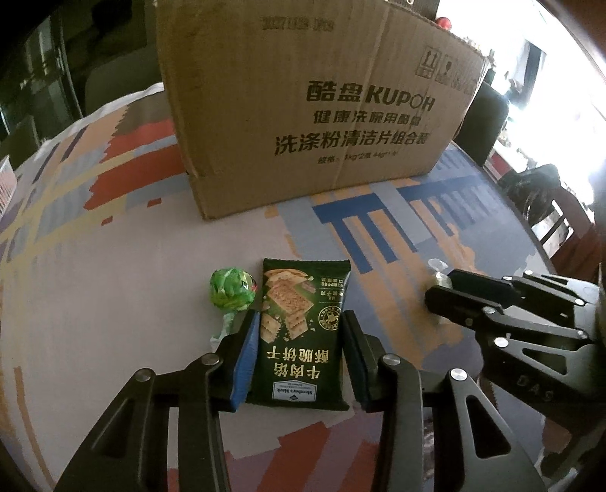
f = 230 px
pixel <207, 302> depth estimate: 5 inches.
pixel <281, 196>–pixel <333, 284> distance: 3 inches.
line length pixel <297, 340> to pixel <444, 142>: 8 inches.
range to pixel <308, 386>: 4 inches.
pixel <333, 137> depth (from camera): 5 inches.
distance between pixel <308, 386> and pixel <333, 137>: 5 inches.
